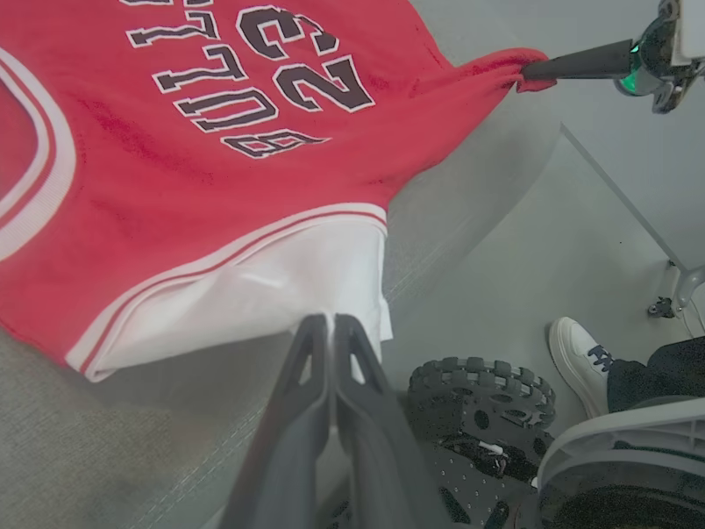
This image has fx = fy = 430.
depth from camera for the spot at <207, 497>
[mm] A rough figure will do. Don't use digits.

one hundred eighty-nine millimetres

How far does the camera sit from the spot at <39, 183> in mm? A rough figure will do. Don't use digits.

one hundred eighty millimetres

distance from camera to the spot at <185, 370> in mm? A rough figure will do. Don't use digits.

two hundred nine millimetres

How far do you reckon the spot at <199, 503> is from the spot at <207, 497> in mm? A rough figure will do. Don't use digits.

four millimetres

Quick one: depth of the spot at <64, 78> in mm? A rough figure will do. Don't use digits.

two hundred six millimetres

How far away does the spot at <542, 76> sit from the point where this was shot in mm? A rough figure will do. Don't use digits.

three hundred twenty-five millimetres

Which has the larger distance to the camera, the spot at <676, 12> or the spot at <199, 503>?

the spot at <676, 12>

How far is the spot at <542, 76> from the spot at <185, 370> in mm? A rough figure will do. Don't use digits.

three hundred sixteen millimetres

